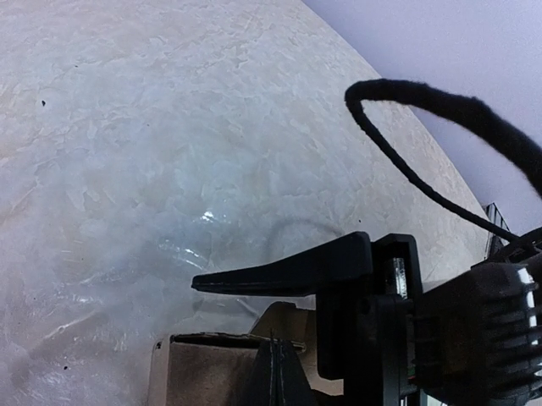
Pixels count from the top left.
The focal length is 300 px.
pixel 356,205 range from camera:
30.0 centimetres.
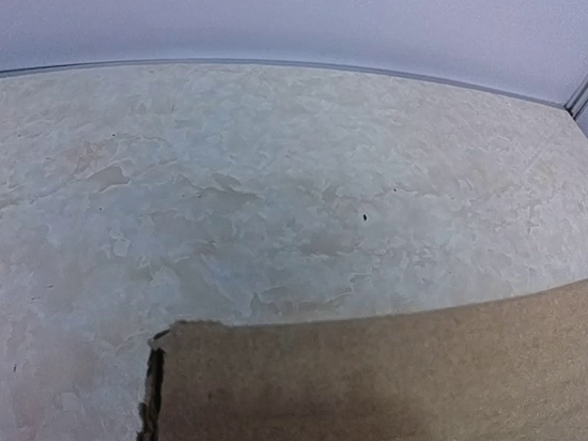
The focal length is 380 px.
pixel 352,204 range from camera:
35.4 centimetres.
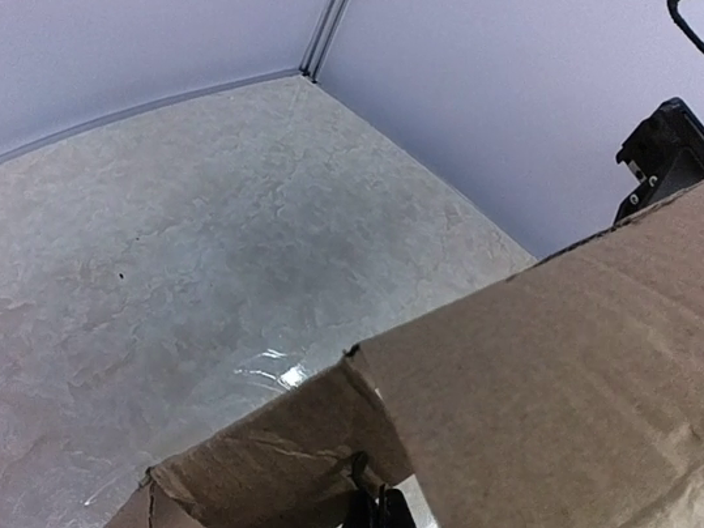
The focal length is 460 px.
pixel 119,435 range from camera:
33.2 centimetres.
